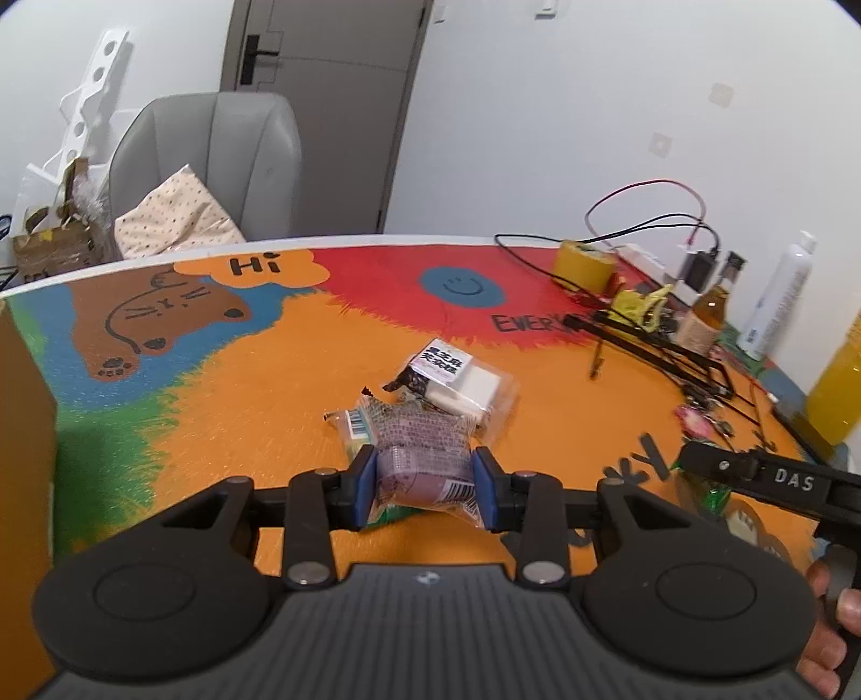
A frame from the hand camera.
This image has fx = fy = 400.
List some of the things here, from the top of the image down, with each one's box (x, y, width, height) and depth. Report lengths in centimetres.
- gray chair: [109, 93, 192, 148], 77.0 cm
- beige patterned cushion: [115, 165, 130, 94], 72.6 cm
- yellow tape roll: [553, 241, 63, 53], 46.7 cm
- brown glass bottle: [674, 252, 72, 103], 40.4 cm
- black metal stand: [562, 311, 174, 90], 39.5 cm

